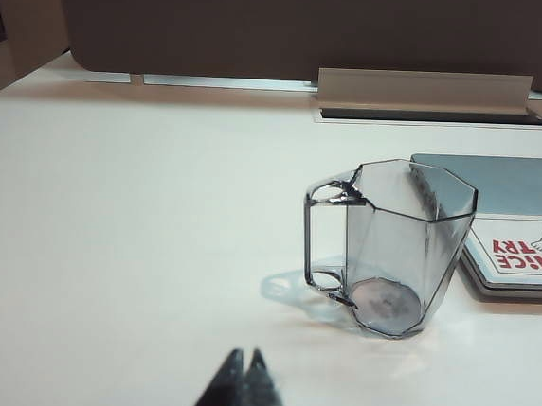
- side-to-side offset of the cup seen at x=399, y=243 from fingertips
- Right: 7.4 centimeters.
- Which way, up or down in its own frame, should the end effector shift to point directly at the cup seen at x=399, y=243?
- Down.
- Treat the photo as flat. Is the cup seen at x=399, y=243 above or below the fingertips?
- Above.
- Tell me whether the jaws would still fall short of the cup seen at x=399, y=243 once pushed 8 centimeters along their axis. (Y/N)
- Y.
